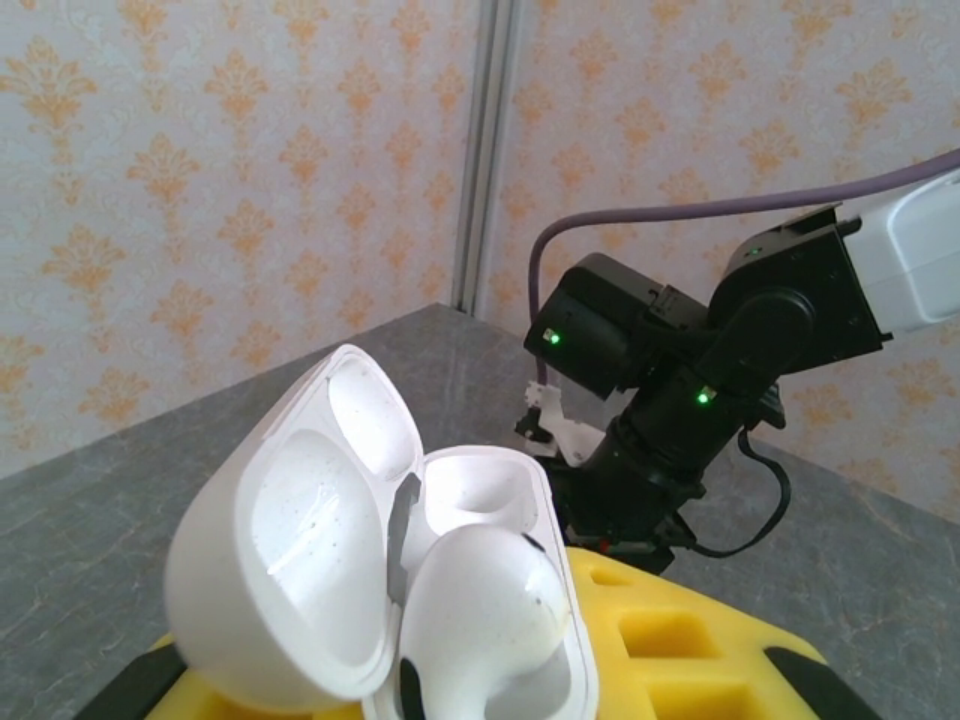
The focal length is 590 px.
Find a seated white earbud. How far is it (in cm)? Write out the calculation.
Position in the image: (485, 621)
Edges: (402, 622), (569, 622)
Span in pixels = 569 - 402 = 167 px
Actual span ≈ 1.6 cm
Distance = focal length · actual span / span in pixels = 590 · 1.6 / 167 = 5.7 cm
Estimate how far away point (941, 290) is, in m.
0.237
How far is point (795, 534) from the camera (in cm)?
51.1
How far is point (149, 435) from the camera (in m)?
0.526
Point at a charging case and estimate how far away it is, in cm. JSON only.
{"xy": [285, 615], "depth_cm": 5.0}
